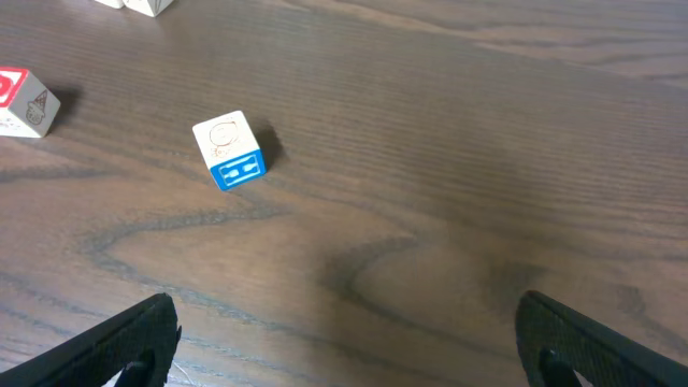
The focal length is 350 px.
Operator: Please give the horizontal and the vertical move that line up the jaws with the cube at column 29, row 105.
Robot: 19.1 centimetres left, 3.1 centimetres up
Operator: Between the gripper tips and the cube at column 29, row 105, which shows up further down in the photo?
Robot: the gripper tips
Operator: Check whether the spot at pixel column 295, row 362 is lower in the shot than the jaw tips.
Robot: yes
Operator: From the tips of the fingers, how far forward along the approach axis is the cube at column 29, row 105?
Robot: approx. 14.0 centimetres
